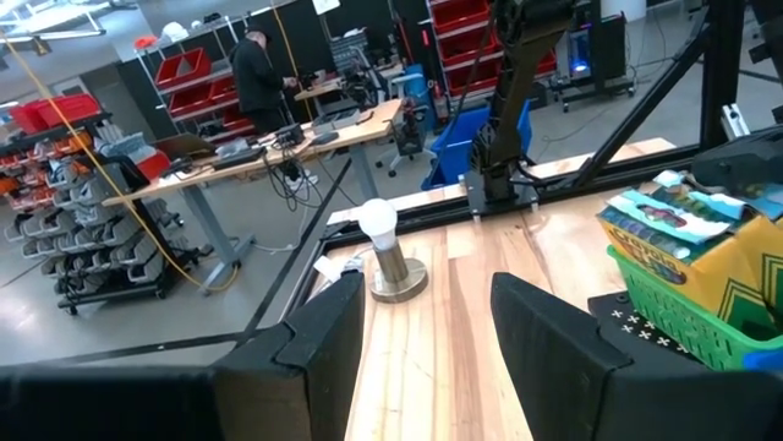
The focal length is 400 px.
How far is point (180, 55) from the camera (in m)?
4.342
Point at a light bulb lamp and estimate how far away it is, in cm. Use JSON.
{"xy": [398, 282], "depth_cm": 63.1}
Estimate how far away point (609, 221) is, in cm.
24.9
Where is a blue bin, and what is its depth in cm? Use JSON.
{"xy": [449, 164], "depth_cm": 199.8}
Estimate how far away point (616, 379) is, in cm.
5.7
